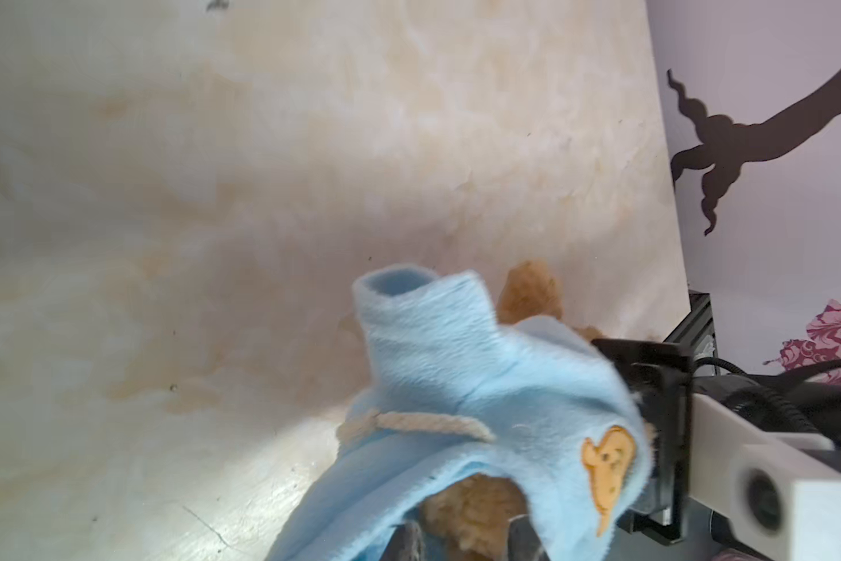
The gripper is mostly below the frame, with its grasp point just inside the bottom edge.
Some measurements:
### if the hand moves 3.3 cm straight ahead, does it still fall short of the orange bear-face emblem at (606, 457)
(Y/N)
Y.

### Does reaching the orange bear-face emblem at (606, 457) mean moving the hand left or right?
Going by the photo, right.

